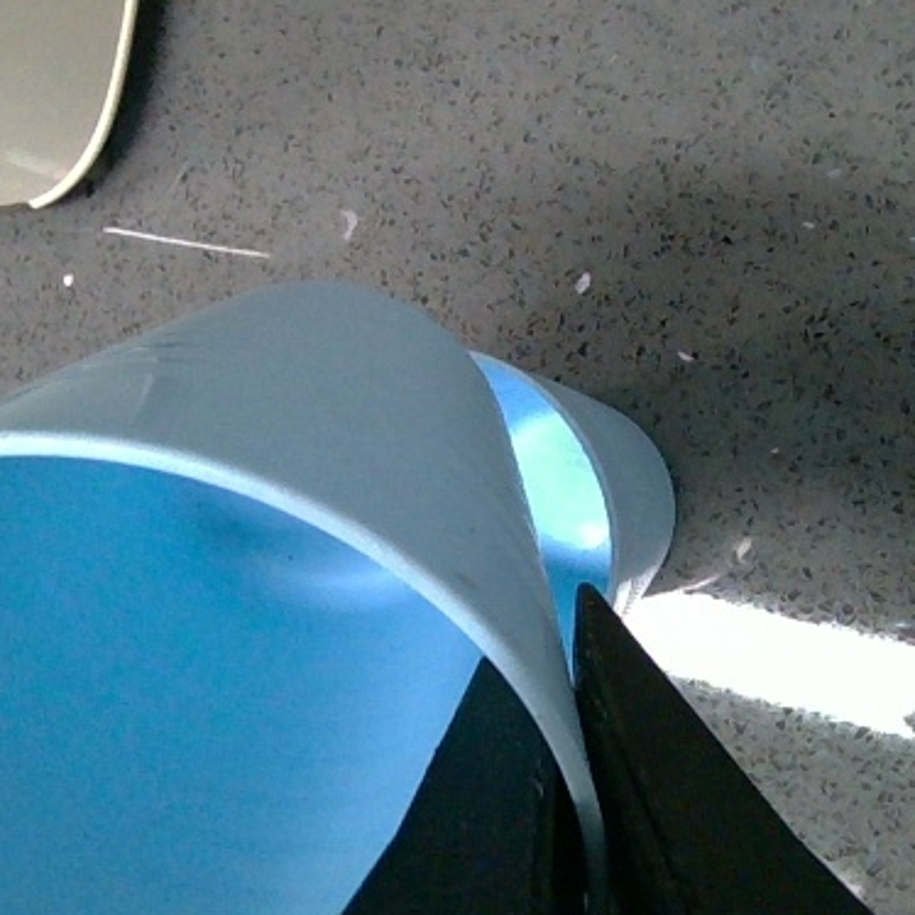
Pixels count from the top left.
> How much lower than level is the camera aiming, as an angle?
63°
